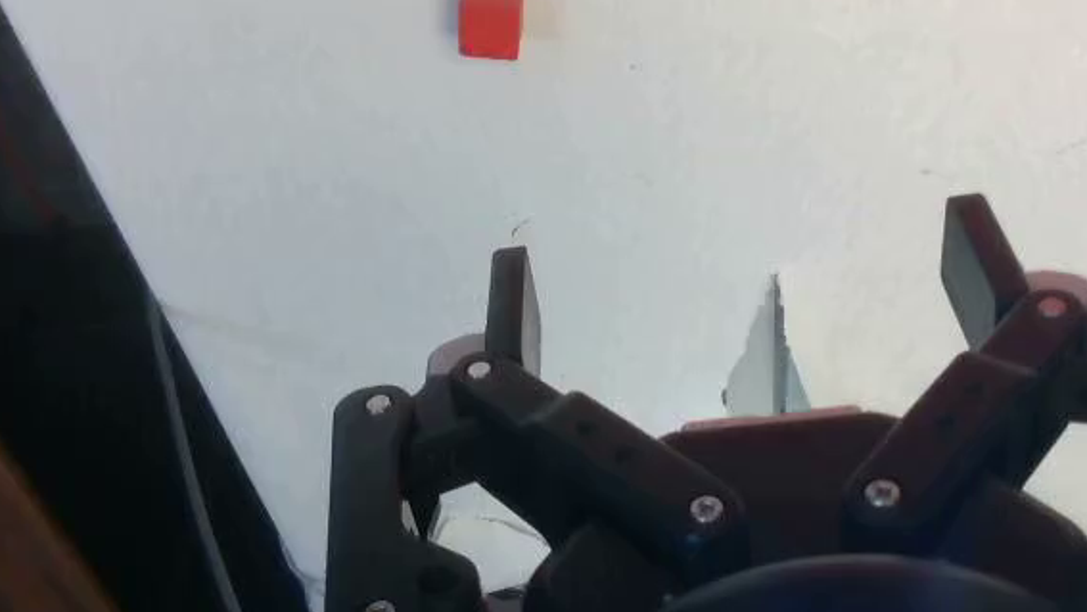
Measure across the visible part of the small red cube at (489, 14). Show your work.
Real size ≈ 3.1 cm
Edge pixels: (455, 12), (522, 16)
Size in pixels = √((522 − 455)² + (16 − 12)²) = 67 px
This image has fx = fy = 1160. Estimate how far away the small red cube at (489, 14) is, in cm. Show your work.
Distance = focal length × real size / size in pixels = 1160 × 3.1 / 67 = 53.7 cm
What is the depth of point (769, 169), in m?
0.631
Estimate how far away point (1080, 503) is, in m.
0.849
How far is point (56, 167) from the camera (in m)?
1.176
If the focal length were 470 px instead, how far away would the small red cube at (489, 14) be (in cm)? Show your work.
Distance = focal length × real size / size in pixels = 470 × 3.1 / 67 = 21.7 cm
